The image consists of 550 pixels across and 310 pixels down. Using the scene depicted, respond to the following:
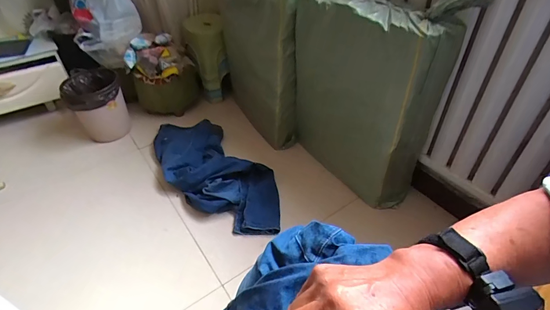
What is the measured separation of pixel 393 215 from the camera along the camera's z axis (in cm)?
132.6

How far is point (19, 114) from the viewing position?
1749 millimetres

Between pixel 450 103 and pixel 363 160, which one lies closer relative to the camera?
pixel 450 103

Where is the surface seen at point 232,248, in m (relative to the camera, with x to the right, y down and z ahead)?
(-0.146, 0.325, 1.126)

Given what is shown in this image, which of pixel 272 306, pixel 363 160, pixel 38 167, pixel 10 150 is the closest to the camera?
pixel 272 306

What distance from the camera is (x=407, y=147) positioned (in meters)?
1.051

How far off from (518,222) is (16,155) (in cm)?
205.9

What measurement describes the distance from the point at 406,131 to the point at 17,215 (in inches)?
59.40

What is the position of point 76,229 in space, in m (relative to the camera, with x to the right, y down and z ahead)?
(-0.784, 0.295, 1.287)

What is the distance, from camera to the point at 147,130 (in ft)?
5.463

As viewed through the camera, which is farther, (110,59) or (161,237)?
(110,59)

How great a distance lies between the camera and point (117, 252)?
3.742ft

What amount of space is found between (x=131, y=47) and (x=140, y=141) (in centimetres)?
45.4

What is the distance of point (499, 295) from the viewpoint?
27.8cm

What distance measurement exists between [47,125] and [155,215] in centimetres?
104.6

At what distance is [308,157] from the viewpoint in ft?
4.963

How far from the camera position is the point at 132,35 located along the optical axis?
5.617 feet

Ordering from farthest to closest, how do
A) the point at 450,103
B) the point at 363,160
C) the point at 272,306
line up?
1. the point at 363,160
2. the point at 450,103
3. the point at 272,306

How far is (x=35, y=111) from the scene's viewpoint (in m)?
1.793

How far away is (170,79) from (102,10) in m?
0.486

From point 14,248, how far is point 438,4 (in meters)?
1.596

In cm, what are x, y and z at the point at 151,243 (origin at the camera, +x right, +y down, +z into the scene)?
(-44.2, 31.5, 115.9)
